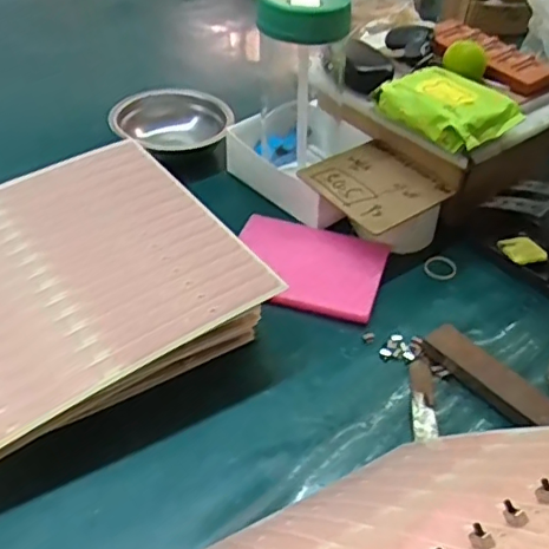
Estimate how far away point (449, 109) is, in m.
0.63
